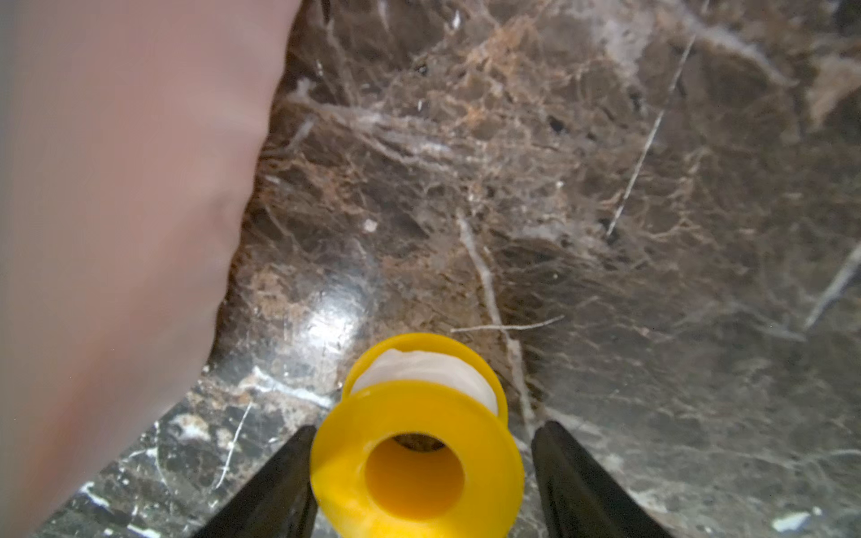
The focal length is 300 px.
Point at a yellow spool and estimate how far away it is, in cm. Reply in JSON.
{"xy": [387, 492], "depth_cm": 8.7}
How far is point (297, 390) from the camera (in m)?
0.11
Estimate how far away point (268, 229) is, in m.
0.10
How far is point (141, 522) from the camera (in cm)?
12.9
